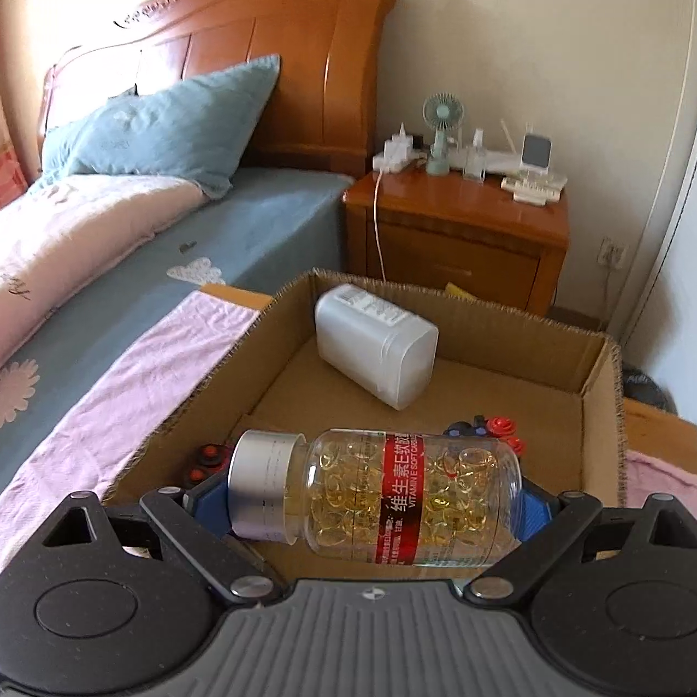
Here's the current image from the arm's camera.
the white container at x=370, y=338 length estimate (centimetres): 9.6
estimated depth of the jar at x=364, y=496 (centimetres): 10.1
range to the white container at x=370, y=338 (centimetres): 27.1
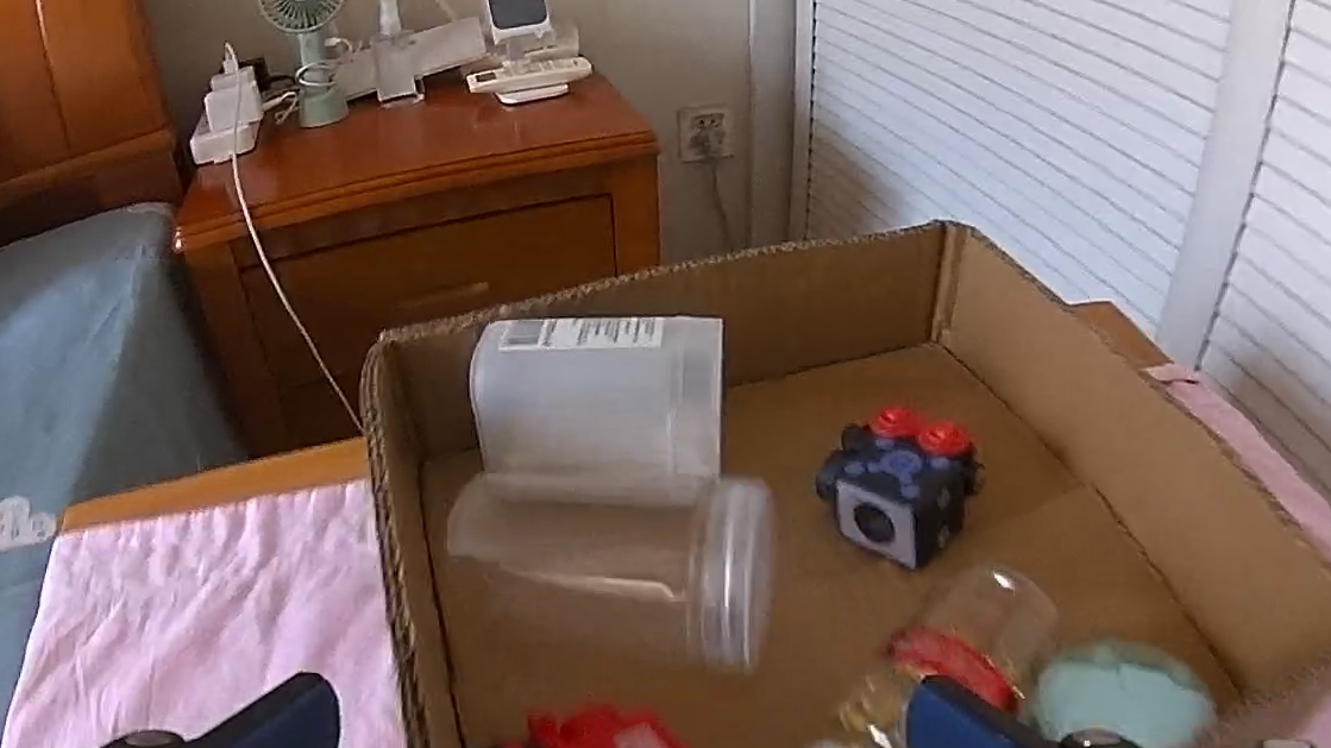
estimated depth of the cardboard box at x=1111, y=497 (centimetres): 29.3
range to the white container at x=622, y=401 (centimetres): 28.8
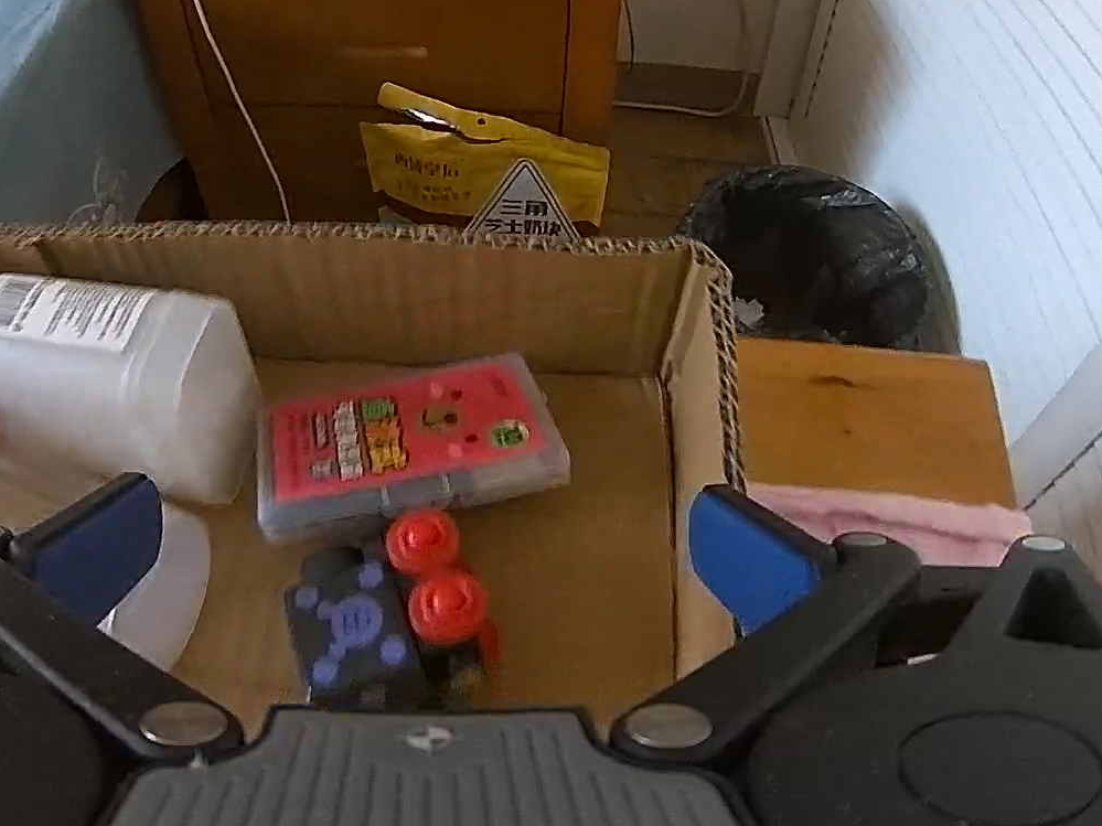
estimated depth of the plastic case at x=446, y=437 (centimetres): 23.4
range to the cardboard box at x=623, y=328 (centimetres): 24.8
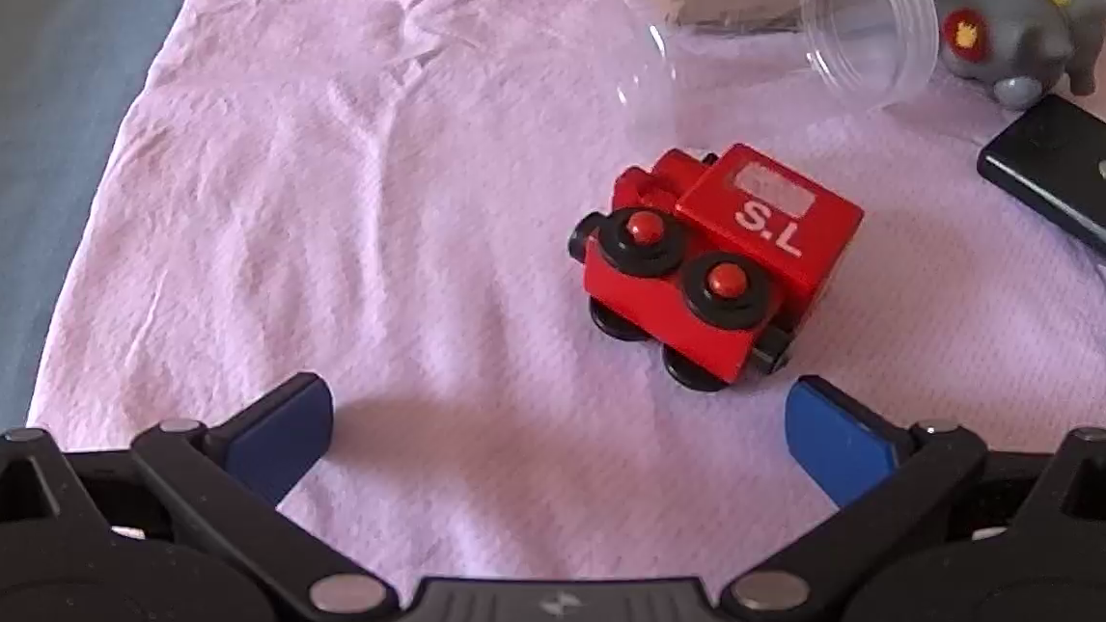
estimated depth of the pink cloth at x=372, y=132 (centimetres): 20.5
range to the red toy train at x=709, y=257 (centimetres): 14.2
